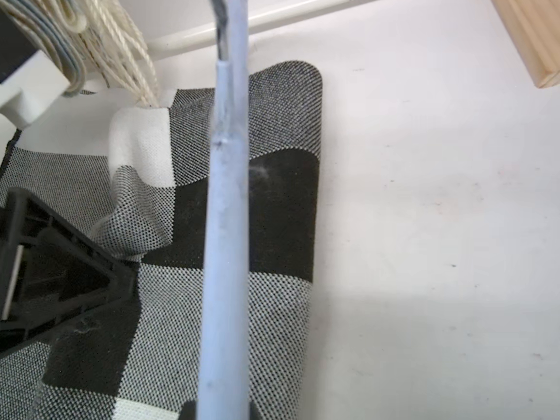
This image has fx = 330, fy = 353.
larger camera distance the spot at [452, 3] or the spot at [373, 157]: spot at [452, 3]
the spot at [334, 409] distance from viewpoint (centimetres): 16.7
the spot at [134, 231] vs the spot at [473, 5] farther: spot at [473, 5]
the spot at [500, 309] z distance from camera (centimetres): 18.4
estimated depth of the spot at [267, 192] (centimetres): 19.6
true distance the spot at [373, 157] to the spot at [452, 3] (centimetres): 14.8
